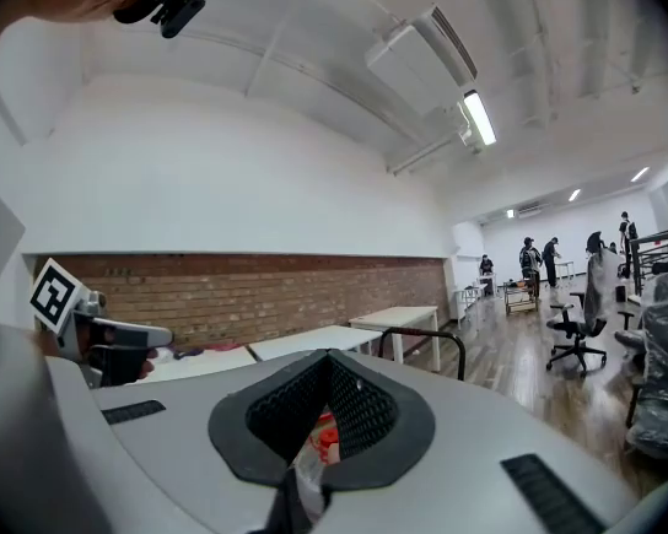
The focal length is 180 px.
Report the depth value at pixel column 209, row 187. Report lengths in feet. Roughly is fine. Number only.
Answer:
4
Report the depth value at pixel column 351, row 226. Report lengths in feet. Roughly is fine. Number only.
Answer:
6
Report the depth value at pixel column 464, row 301. Report lengths in feet. Roughly is fine. Number only.
Answer:
12
Report the depth value at pixel column 386, row 166. Report lengths in feet. Roughly is fine. Number only.
Answer:
9
Report the depth value at pixel column 189, row 302. Report lengths in feet. Roughly is fine. Number only.
Answer:
3
Report the depth value at pixel column 362, row 128. Report lengths in feet. Roughly is fine. Number only.
Answer:
7
So how far away from us is pixel column 457, row 238 in this picture in feet? Roughly is fine. Number only.
Answer:
12
